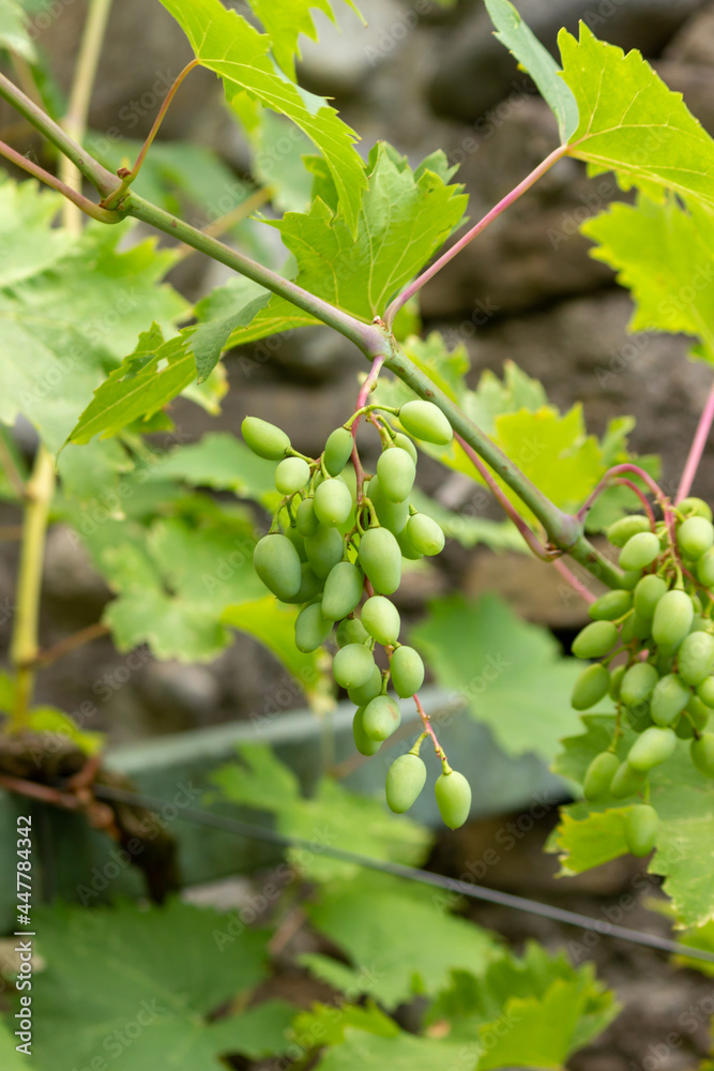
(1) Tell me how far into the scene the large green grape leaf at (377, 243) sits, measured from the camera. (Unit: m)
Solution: 0.345
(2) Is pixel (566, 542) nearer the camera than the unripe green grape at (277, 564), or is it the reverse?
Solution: unripe green grape at (277, 564)
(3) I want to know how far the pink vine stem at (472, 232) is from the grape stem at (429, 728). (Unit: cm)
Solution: 13.4
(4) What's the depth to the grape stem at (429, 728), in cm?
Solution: 30.2
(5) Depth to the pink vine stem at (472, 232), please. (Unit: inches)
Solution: 13.7
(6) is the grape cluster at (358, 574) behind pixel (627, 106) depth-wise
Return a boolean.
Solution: False
